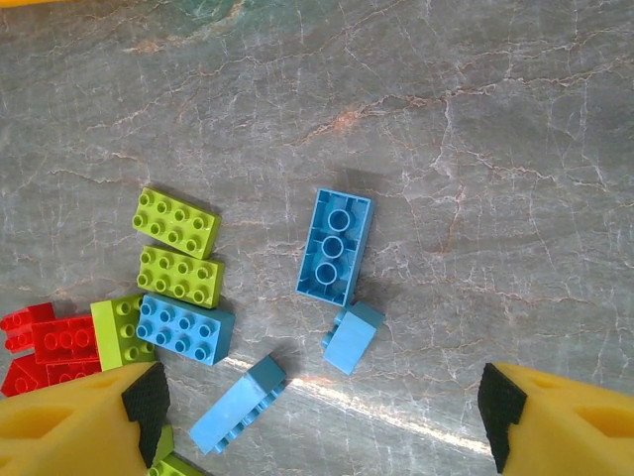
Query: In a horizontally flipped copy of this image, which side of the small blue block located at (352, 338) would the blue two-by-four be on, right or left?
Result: Right.
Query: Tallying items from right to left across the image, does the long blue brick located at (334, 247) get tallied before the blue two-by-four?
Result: Yes.
